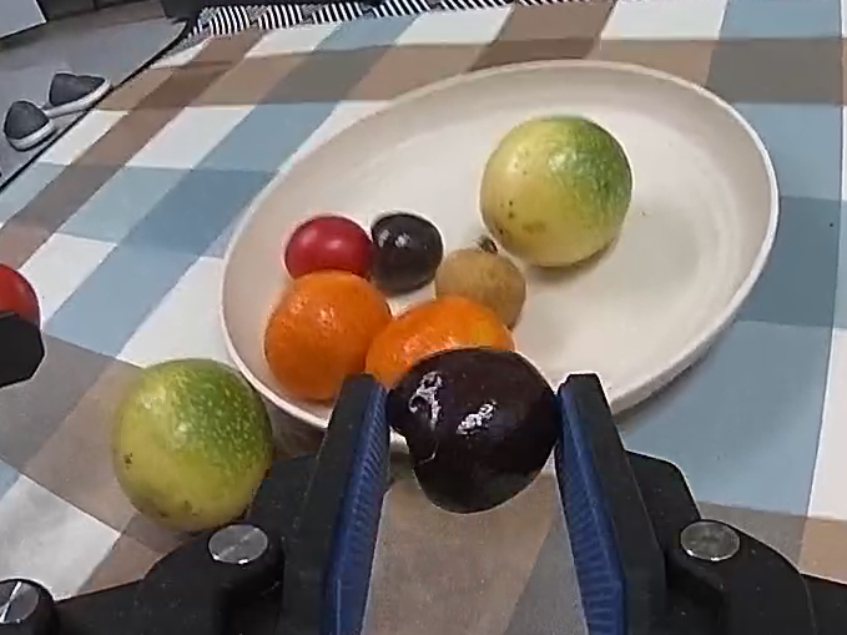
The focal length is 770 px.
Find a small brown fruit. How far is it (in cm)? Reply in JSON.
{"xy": [480, 282], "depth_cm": 25.1}
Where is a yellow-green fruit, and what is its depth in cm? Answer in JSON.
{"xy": [555, 191], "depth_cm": 25.9}
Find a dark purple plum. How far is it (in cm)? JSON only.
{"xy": [474, 428], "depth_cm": 12.2}
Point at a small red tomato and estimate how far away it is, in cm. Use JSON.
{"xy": [327, 247], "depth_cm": 29.2}
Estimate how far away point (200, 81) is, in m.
0.547
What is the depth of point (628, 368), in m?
0.241
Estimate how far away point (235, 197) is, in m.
0.396
